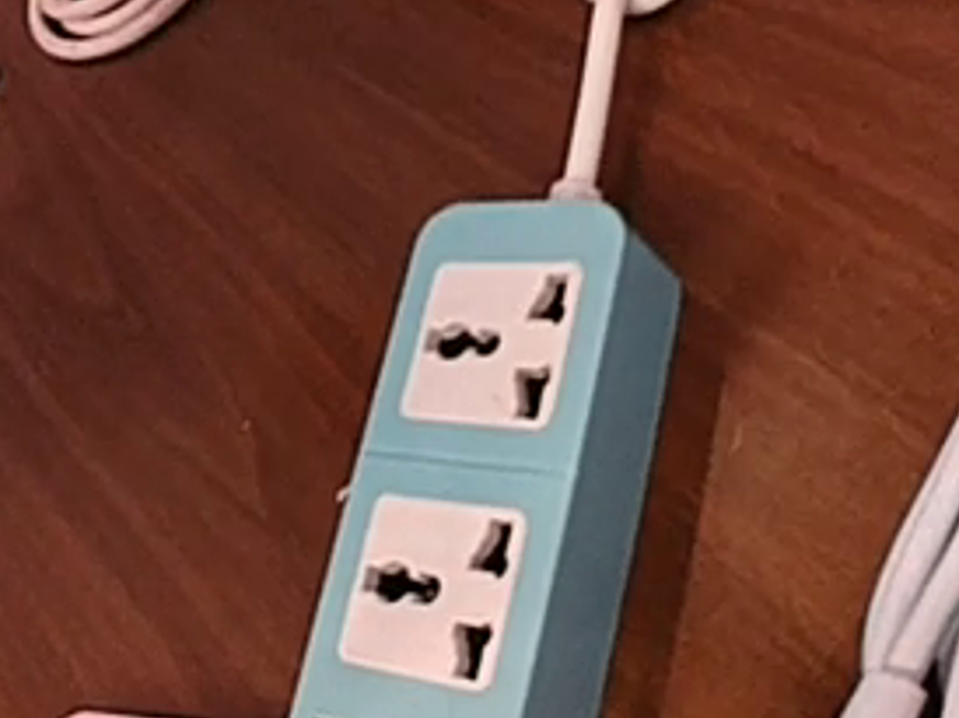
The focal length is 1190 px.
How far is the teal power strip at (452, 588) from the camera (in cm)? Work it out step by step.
Physical size ≈ 5.5 cm
Edge pixels: (333, 560), (612, 627)
Apparent size = √((612 − 333)² + (627 − 560)²) = 287 px
Distance = focal length × physical size / apparent size = 1190 × 5.5 / 287 = 22.8 cm
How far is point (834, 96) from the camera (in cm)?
25.4
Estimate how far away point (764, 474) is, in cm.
22.4
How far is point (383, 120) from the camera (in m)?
0.319
